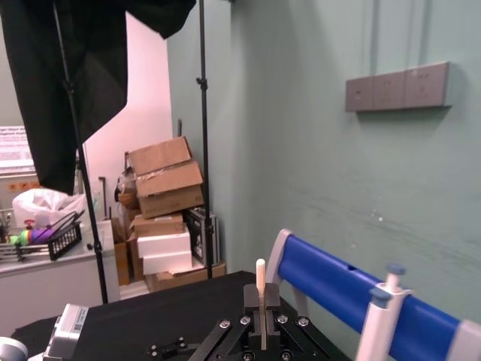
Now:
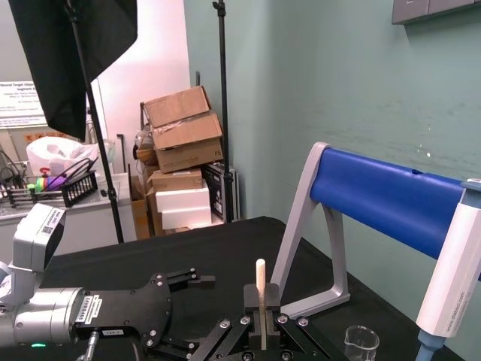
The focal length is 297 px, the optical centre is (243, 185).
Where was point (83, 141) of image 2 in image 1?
[70, 194]
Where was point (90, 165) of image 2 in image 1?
[76, 218]
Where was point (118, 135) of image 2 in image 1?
[100, 178]
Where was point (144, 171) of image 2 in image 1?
[125, 214]
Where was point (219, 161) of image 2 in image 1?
[200, 206]
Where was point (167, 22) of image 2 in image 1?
[151, 73]
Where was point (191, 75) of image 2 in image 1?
[173, 122]
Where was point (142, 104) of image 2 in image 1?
[126, 153]
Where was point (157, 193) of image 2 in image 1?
[139, 239]
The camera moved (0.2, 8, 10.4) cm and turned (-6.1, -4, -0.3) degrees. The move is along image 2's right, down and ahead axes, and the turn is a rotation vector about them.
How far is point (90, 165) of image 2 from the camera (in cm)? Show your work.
Match in image 1: (76, 218)
Lens distortion: small
Without the rotation = (76, 218) rotated by (6.1, 4, 0.3) degrees = (103, 185)
Parallax in y = 185 - 165 = 20 px
Pixels from centre = 185 - 185 = 0 px
Depth = (focal length * move down - pixels from centre * move ahead) / parallax = (297 * 8 - 0 * 10.4) / 20 = (2376 - 0) / 20 = 2376 / 20 = 118.8 cm
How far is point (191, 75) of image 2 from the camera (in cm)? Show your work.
Match in image 1: (173, 122)
Lens distortion: small
Without the rotation = (173, 122) rotated by (6.1, 4, 0.3) degrees = (193, 89)
Parallax in y = 89 - 75 = 14 px
Pixels from centre = 89 - 185 = -96 px
Depth = (focal length * move down - pixels from centre * move ahead) / parallax = (297 * 8 - (-96) * 10.4) / 14 = (2376 - (-998.4)) / 14 = 3374.4 / 14 = 241.0 cm
